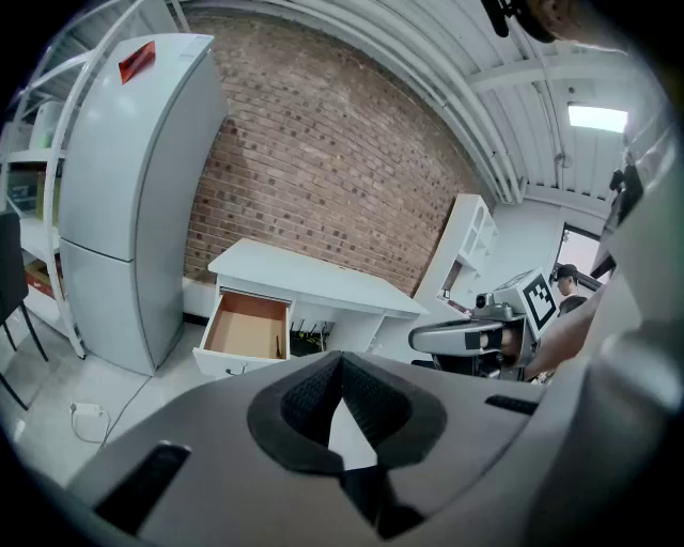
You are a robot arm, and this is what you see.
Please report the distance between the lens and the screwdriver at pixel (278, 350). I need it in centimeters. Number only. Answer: 61.1
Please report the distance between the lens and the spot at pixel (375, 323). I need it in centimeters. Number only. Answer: 95.0
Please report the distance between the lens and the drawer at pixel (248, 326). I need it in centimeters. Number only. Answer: 63.7
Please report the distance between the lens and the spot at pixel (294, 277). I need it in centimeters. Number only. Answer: 70.4
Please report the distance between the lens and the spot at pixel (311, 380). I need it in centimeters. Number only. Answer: 7.0
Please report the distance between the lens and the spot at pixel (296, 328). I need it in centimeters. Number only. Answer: 131.9
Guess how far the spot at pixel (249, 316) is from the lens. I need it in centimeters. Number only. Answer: 67.6
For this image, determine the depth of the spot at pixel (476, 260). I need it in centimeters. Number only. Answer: 166.3
